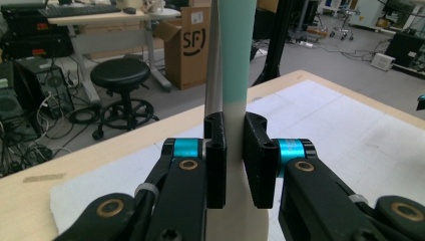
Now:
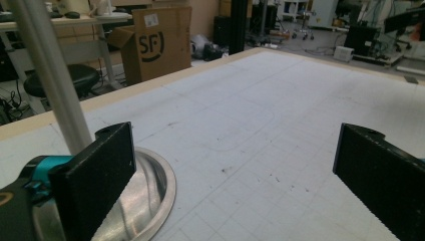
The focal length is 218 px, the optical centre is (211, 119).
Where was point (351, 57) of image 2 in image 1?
[390, 66]
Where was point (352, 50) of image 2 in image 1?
[393, 59]
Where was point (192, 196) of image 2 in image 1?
hidden
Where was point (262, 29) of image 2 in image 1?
[299, 25]
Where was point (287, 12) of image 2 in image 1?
[328, 6]
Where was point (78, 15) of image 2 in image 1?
[135, 11]
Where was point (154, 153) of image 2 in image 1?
hidden
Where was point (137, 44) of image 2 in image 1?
[181, 39]
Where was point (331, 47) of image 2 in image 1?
[370, 52]
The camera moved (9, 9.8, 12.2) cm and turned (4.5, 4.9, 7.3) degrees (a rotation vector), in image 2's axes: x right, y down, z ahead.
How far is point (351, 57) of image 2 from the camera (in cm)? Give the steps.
Match in image 1: (390, 66)
Lens distortion: small
Without the rotation = (390, 66) rotated by (-4.5, -4.9, -7.3) degrees = (352, 67)
Shift in y = 67 − 57 = 10 px
Pixels from centre = 67 − 119 = -52 px
Depth = (focal length × move down − pixels from centre × move ahead) ÷ shift = (218 × 9.8 − (-52) × 12.2) ÷ 10 = (2136.4 − (-634.4)) ÷ 10 = 2770.8 ÷ 10 = 277.1 cm
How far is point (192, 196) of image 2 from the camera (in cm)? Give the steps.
Match in image 1: hidden, so can't triangulate
Depth ≈ 21.3 cm
